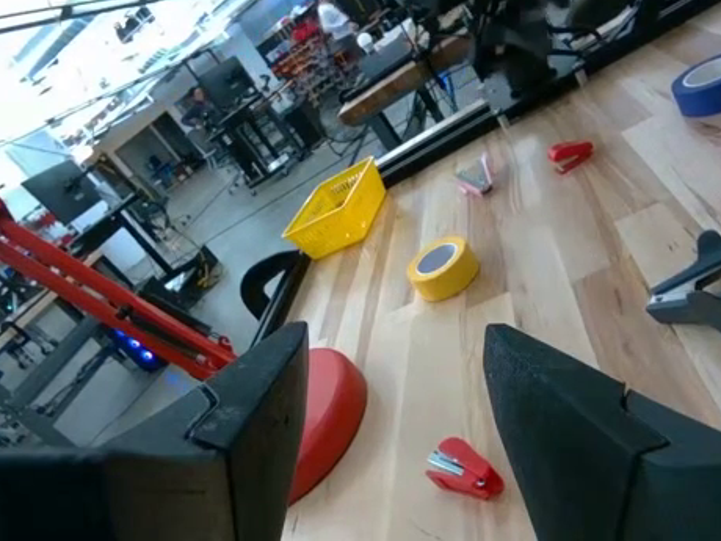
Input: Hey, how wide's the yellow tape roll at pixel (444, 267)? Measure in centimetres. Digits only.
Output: 5.7
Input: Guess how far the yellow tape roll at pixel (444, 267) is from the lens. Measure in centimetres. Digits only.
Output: 43.6
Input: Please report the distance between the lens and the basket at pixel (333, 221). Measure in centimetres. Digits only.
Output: 66.4
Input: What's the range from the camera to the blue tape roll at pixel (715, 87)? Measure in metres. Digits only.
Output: 0.406
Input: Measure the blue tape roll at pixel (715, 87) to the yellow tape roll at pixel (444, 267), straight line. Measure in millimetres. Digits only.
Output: 262
